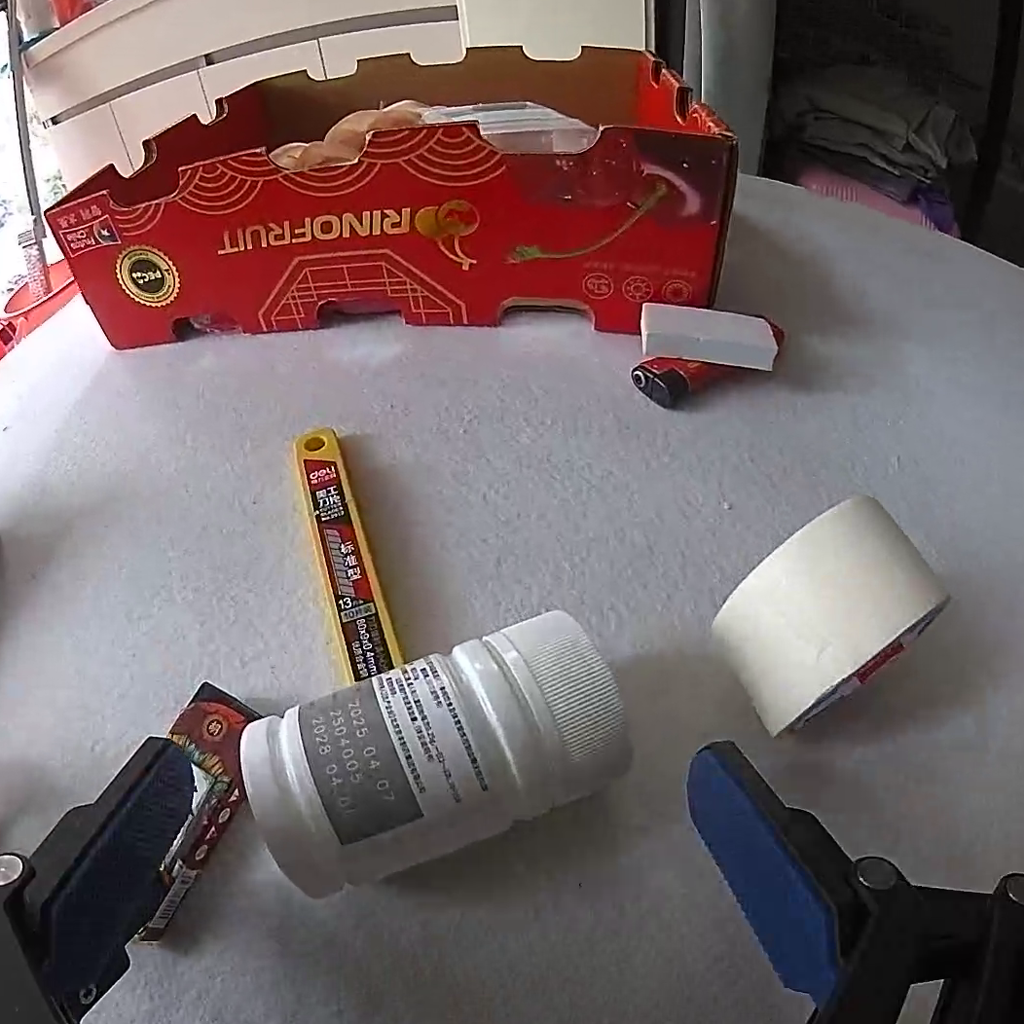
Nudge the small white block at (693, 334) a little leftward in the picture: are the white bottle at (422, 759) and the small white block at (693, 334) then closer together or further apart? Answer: Closer together.
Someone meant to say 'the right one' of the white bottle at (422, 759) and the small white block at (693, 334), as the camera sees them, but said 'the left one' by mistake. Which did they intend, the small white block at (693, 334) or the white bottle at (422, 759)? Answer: The small white block.
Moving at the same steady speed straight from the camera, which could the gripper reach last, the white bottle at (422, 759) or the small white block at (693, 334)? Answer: The small white block.
